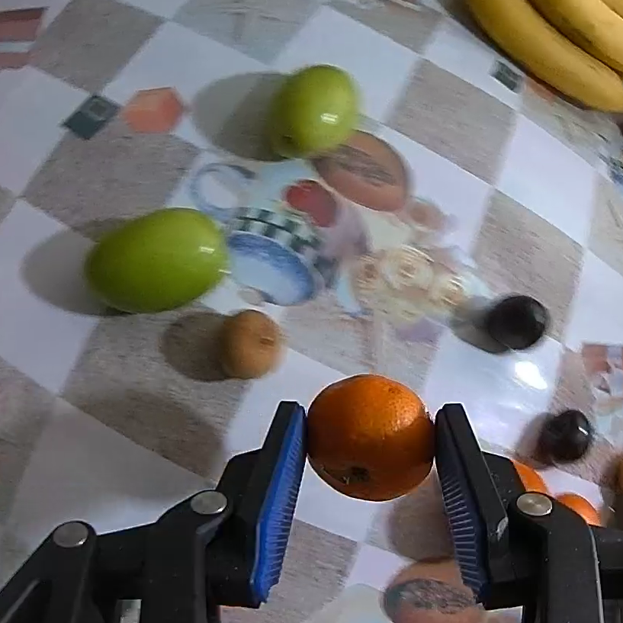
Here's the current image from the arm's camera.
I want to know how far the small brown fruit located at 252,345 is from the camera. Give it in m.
0.161 m.
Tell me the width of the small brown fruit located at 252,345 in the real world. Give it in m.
0.022 m.
